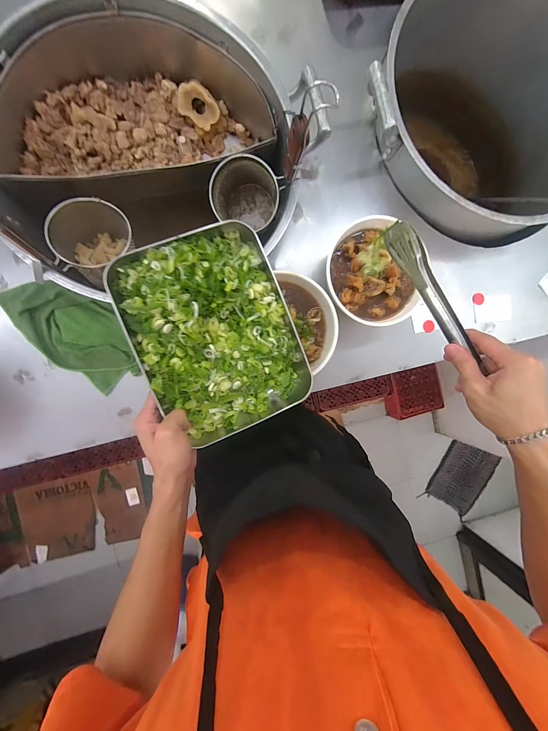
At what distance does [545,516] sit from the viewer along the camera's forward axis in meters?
0.30

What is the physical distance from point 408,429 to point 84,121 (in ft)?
5.81

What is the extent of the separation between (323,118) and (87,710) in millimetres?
735

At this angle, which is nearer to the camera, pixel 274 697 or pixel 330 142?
pixel 274 697

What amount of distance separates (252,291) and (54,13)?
1.681 feet

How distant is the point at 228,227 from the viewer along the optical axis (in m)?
0.39

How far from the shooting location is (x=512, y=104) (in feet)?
2.25

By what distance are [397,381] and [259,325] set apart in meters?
1.31

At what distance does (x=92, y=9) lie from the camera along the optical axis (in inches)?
17.14

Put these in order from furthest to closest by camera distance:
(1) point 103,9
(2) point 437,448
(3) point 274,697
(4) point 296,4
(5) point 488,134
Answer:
1. (2) point 437,448
2. (5) point 488,134
3. (4) point 296,4
4. (1) point 103,9
5. (3) point 274,697

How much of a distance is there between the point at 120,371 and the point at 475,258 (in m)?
0.72

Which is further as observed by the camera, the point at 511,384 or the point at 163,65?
the point at 163,65

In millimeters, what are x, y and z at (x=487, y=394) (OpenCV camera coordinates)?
(230, 31, 311)

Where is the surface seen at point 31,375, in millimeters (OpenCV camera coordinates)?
(-407, 17, 483)

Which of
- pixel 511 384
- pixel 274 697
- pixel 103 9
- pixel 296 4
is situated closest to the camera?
pixel 274 697

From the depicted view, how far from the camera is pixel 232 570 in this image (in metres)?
0.26

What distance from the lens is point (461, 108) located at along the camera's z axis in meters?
0.76

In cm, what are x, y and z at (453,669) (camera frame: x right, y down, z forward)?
(10.3, 17.5, 16.6)

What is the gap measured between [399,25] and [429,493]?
1.91 metres

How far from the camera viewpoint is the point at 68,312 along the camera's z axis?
48.4cm

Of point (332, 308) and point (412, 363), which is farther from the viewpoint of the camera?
point (412, 363)

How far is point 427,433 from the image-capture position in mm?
1645

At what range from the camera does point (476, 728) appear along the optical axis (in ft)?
0.47
